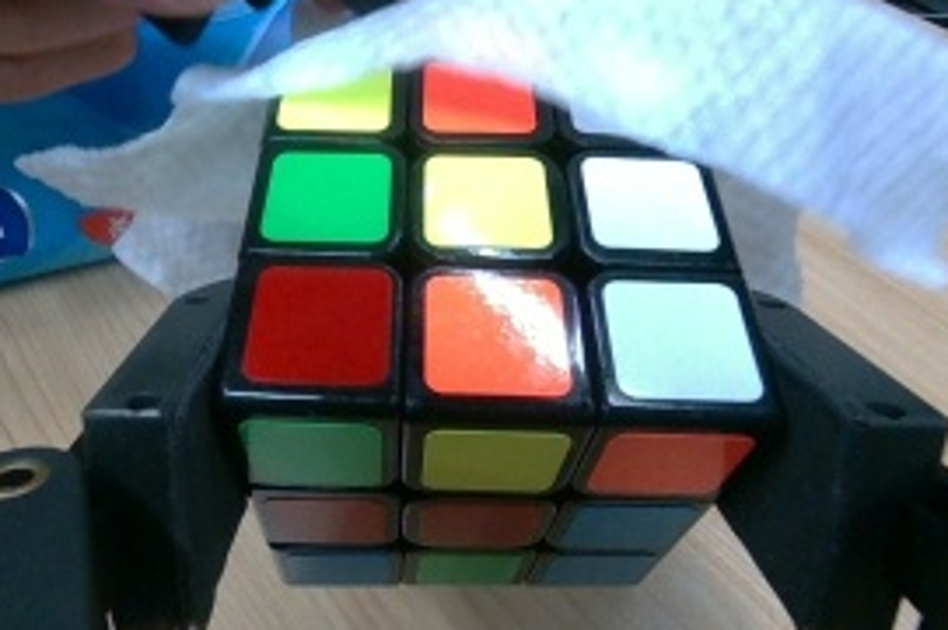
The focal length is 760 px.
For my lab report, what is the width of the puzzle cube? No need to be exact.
~0.05 metres

